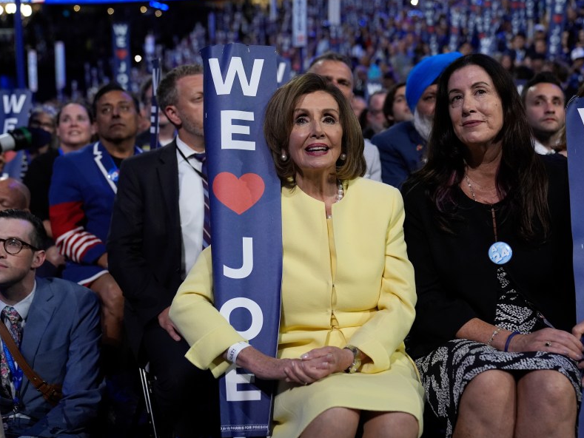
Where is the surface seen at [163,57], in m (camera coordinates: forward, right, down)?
(42.85, -6.79, -8.53)

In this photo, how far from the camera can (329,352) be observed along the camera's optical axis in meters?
2.96

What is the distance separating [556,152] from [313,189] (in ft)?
5.77

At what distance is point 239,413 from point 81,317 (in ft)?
3.97

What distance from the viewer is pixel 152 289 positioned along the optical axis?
12.4 ft

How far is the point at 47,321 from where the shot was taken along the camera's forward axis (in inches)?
150

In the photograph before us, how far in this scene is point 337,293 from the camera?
3215 mm

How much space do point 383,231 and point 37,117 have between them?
584 cm

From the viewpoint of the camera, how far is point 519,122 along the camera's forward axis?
356 cm

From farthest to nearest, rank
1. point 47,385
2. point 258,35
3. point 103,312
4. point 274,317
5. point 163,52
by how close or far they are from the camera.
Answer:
point 163,52
point 258,35
point 103,312
point 47,385
point 274,317

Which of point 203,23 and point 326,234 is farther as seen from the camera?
point 203,23

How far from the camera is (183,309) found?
10.4 feet

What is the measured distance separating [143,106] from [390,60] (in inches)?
448

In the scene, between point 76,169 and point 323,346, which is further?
point 76,169

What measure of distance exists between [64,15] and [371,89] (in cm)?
3937

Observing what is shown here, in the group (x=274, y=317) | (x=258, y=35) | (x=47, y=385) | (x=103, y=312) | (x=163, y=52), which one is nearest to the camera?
(x=274, y=317)

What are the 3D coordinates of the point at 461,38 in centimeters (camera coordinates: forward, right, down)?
(1899, 397, -423)

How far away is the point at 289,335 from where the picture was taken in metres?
3.22

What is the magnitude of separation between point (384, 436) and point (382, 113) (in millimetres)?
5955

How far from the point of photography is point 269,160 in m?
3.27

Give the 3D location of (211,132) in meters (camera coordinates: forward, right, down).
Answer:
(3.17, -0.32, -0.34)

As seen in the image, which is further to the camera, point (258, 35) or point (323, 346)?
point (258, 35)

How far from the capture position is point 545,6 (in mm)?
18628
